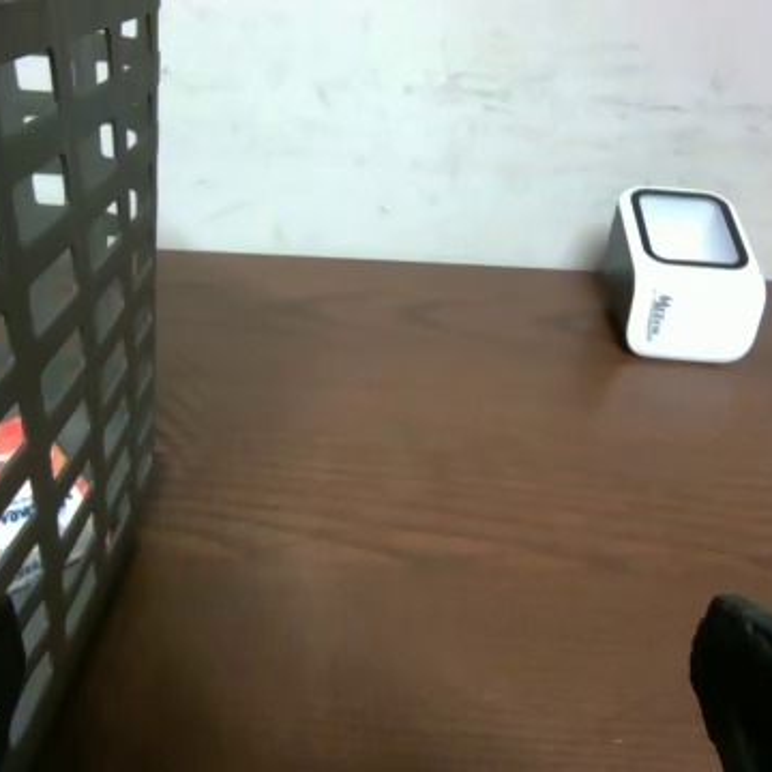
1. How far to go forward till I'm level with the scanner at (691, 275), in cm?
38.0
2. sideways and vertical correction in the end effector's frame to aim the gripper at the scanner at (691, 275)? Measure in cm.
22.6 right; 6.5 down
